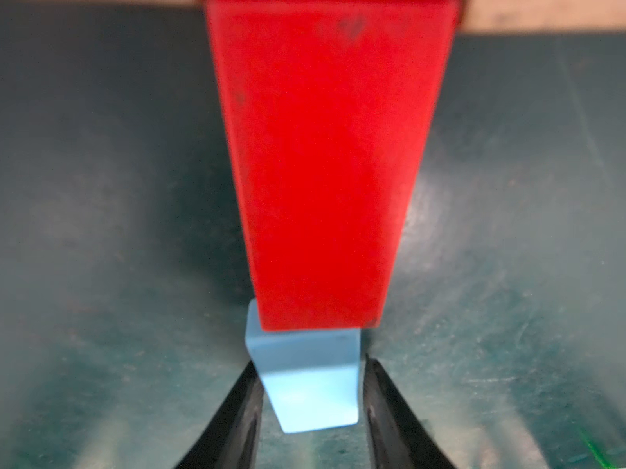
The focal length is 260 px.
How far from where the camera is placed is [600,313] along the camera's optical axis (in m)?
0.087

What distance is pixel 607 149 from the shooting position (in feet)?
0.173

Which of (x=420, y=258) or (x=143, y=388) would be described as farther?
(x=143, y=388)

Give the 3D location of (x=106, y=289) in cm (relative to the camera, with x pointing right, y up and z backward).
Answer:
(-5.3, -1.3, -6.8)

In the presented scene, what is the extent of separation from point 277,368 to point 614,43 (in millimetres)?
94

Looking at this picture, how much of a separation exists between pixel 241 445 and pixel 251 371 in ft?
0.064

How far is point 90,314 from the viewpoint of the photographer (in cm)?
7.3

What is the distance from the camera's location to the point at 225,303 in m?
0.074

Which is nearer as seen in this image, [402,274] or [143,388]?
[402,274]

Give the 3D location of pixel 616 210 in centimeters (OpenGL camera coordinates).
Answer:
(7.2, 0.5, -6.2)

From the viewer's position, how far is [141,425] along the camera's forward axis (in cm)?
11.6

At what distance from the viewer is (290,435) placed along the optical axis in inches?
5.22

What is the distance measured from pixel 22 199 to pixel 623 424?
0.930ft

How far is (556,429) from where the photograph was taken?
0.499 ft

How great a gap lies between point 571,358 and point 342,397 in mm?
94

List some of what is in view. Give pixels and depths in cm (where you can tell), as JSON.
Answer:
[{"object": "light blue block", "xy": [306, 382], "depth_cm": 8.1}, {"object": "red block", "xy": [328, 163]}]

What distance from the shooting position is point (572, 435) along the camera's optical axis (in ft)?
0.526

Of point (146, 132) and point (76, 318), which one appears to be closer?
point (146, 132)
